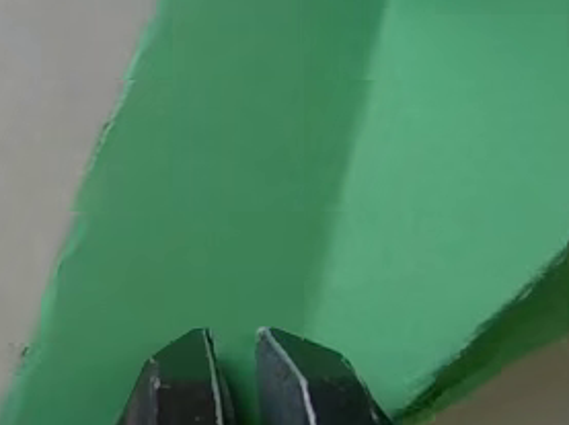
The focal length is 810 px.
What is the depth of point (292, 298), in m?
0.108
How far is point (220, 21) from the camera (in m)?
0.128
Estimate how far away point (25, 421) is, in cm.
9.7
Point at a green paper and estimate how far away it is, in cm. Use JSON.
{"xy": [352, 157], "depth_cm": 12.0}
